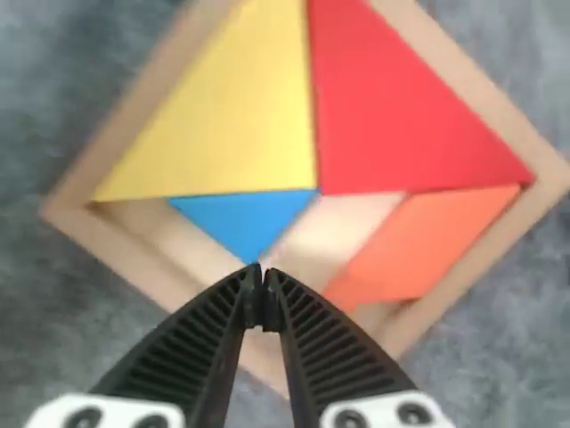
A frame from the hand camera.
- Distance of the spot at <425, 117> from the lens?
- 5.2 inches
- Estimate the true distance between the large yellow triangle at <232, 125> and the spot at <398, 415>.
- 3.7 inches
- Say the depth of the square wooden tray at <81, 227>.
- 5.4 inches
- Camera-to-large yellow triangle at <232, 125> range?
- 5.1 inches
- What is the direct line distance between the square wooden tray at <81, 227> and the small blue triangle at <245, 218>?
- 2.2 inches
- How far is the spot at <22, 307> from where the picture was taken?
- 5.9 inches
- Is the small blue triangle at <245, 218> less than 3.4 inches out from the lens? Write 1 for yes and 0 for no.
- 0
